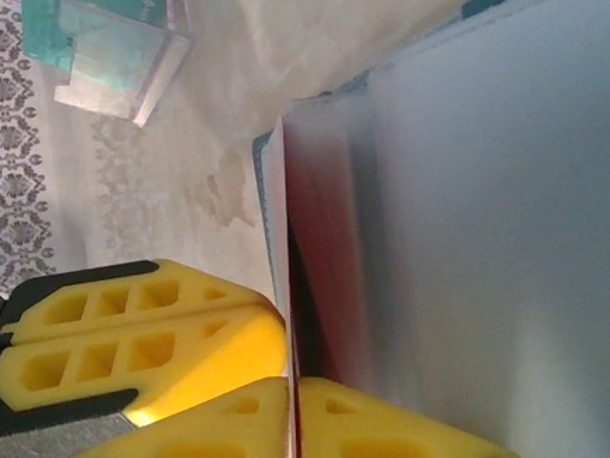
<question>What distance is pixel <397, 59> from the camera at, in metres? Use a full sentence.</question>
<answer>From the viewpoint of this photo, pixel <397, 59> is 0.102 metres away.</answer>
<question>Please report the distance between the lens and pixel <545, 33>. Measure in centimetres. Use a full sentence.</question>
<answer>The estimated depth of pixel <545, 33> from the camera is 7.3 centimetres.</answer>
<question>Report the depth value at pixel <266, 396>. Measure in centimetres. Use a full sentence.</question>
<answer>Along the camera's viewing axis, pixel <266, 396> is 8.3 centimetres out.</answer>
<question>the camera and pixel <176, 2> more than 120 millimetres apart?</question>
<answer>yes</answer>
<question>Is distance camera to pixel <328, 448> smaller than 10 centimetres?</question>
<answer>yes</answer>
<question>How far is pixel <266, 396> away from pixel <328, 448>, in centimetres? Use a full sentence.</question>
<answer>The real-world distance between pixel <266, 396> and pixel <328, 448> is approximately 1.7 centimetres.</answer>
